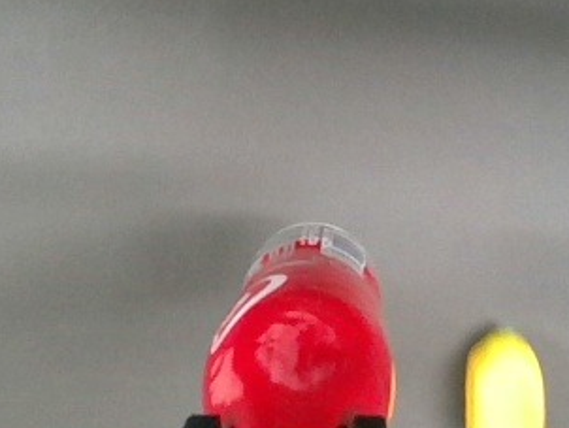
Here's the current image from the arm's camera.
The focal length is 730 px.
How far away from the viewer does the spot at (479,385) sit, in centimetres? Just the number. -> 42.8
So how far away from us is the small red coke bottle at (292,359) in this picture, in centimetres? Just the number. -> 16.3
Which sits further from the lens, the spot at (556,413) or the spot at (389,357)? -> spot at (556,413)
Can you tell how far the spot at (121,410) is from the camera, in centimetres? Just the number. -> 49.1
